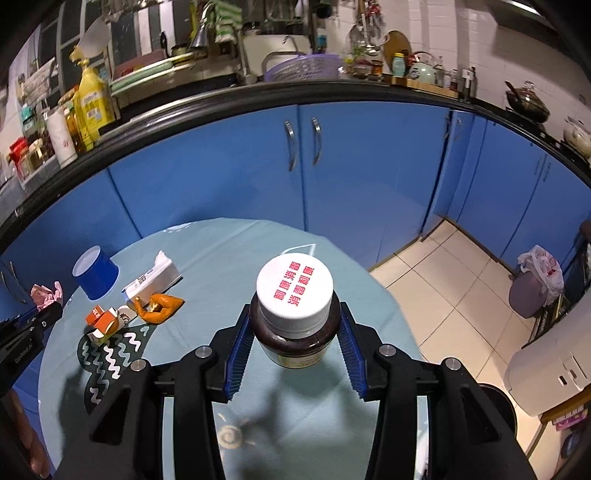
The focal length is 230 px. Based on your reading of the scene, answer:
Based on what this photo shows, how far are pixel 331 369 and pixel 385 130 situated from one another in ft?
1.99

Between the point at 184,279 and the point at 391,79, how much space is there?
2.603ft

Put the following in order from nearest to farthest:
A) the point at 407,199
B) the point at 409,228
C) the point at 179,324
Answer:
1. the point at 179,324
2. the point at 407,199
3. the point at 409,228

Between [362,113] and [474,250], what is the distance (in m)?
1.15

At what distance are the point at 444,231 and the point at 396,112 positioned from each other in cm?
97.1

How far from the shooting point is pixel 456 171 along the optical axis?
94.3cm

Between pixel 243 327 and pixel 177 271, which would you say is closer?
pixel 243 327

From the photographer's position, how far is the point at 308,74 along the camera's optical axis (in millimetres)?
497

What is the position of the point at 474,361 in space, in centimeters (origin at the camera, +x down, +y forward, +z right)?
(45.5, 63.7, 74.0)

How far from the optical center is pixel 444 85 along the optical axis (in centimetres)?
90.3

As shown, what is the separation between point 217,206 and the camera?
1.409 ft

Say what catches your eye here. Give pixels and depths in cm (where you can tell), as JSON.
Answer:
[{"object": "dark brown bottle", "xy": [295, 332], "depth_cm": 8.4}, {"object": "cloth", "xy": [110, 355]}, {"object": "orange peel", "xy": [159, 308], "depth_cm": 23.8}, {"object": "blue round tub", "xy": [96, 272]}]

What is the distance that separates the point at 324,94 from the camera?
39.1cm

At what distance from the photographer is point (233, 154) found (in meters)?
0.38

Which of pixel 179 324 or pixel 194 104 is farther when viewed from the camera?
pixel 194 104

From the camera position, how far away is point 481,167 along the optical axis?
0.86 m

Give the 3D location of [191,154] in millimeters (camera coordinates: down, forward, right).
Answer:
(-167, 338, -180)

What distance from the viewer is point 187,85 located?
1.975 ft
